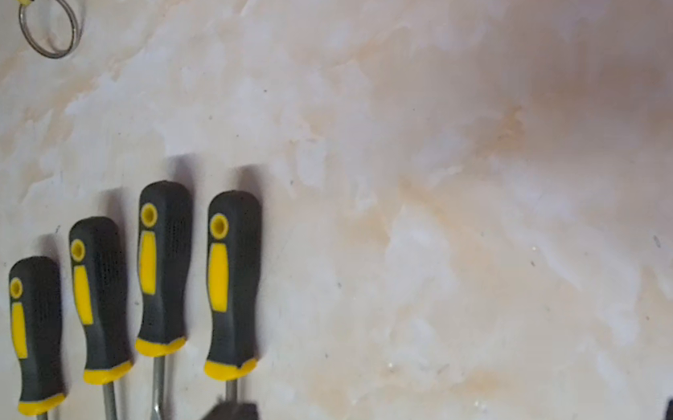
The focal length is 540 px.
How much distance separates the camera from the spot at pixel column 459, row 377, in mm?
Around 174 mm.

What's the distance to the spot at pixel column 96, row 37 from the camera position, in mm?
265 mm from the camera.

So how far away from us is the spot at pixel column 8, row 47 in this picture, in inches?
Approximately 11.9 in.

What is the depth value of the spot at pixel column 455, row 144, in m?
Estimated at 0.170 m.

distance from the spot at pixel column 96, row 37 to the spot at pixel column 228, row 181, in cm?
Somewhere around 9.9 cm.

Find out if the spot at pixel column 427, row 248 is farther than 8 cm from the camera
Yes

